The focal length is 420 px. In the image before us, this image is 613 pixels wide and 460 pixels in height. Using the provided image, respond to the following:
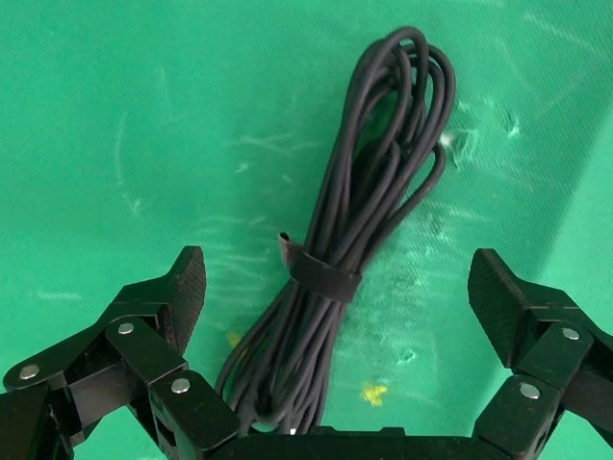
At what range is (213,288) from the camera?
0.179m

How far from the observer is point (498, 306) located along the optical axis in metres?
0.133

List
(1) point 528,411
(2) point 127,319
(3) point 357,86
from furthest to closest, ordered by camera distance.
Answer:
(3) point 357,86, (2) point 127,319, (1) point 528,411

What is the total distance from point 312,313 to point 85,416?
0.267ft

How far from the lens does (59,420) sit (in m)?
0.090

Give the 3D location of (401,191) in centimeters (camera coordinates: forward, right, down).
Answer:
(15.3, 3.5, -1.4)

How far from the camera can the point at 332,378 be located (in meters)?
0.187

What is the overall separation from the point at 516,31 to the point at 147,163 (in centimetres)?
15.0

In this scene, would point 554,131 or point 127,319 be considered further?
point 554,131

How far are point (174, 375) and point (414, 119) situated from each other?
0.382ft

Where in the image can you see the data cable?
(358, 230)

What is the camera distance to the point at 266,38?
0.517 ft

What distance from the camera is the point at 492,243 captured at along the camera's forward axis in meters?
0.171

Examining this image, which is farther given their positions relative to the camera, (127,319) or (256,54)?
(256,54)

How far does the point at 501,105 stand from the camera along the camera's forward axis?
0.522ft

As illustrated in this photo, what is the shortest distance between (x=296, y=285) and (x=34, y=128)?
0.121m

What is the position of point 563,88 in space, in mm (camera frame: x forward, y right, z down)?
(157, 98, -54)

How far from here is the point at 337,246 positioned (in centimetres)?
15.4
